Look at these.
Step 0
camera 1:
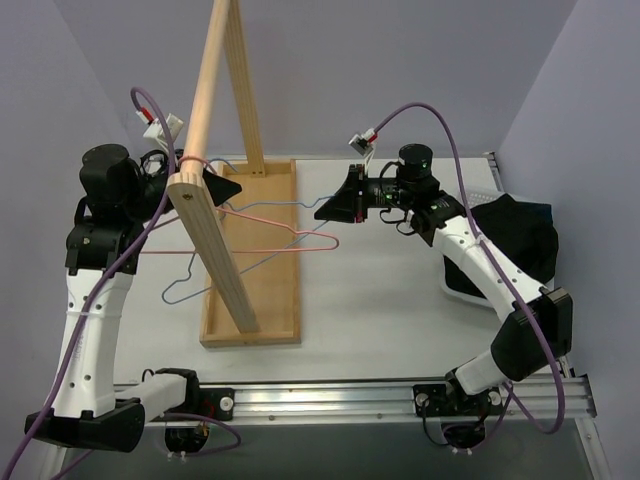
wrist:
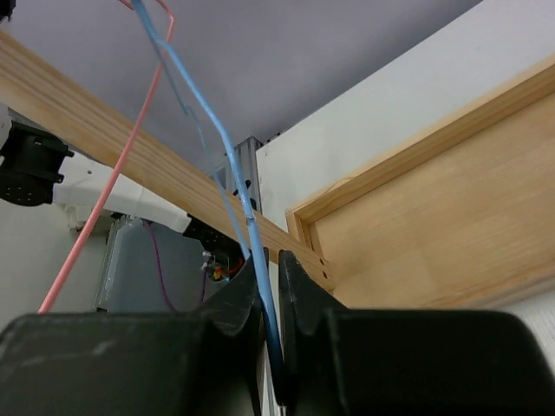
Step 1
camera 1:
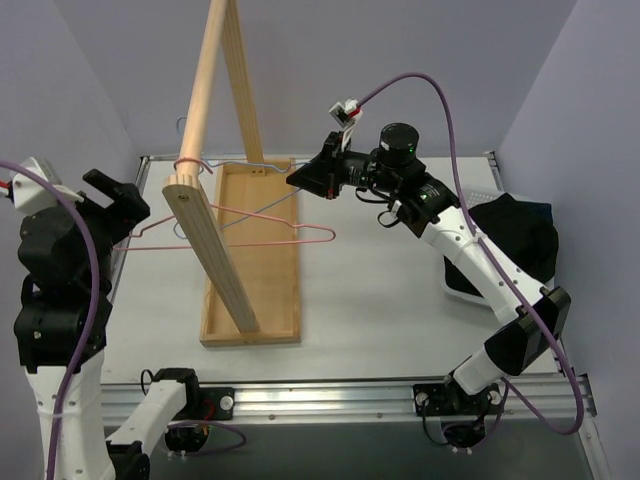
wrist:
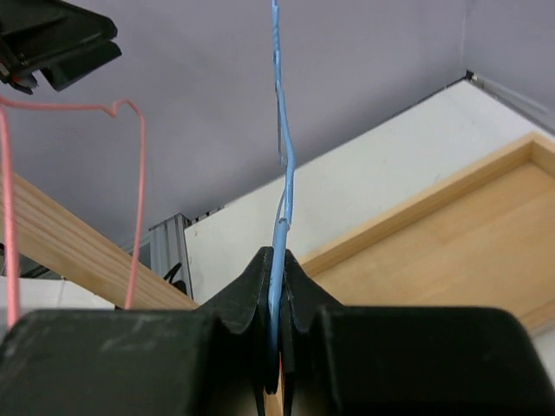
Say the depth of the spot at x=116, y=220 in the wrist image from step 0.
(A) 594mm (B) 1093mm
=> (B)
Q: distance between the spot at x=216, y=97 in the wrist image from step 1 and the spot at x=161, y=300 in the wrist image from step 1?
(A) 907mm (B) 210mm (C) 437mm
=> (C)
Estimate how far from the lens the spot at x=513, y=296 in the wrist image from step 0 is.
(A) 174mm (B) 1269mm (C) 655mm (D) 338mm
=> (D)
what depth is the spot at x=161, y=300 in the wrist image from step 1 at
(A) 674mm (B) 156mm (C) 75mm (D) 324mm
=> (D)
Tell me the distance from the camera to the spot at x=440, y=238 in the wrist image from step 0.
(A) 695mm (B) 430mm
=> (B)
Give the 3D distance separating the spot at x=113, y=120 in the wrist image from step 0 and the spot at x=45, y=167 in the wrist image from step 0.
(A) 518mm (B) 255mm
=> (B)
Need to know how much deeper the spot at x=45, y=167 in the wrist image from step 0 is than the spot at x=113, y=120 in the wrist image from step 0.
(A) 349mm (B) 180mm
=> (B)
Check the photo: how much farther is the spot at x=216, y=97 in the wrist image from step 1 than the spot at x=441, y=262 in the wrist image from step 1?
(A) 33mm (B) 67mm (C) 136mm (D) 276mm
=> (C)
